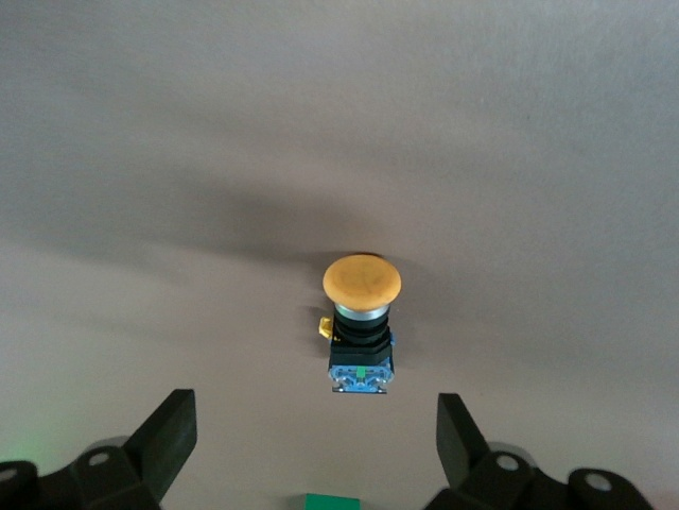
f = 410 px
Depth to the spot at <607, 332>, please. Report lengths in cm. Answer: 24.0 cm.
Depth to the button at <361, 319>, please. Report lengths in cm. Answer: 20.3 cm.
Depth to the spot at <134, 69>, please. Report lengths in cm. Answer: 17.2 cm.
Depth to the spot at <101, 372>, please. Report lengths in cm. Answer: 28.0 cm.
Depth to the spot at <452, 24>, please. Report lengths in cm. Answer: 15.8 cm.
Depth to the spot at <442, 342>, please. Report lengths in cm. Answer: 25.1 cm.
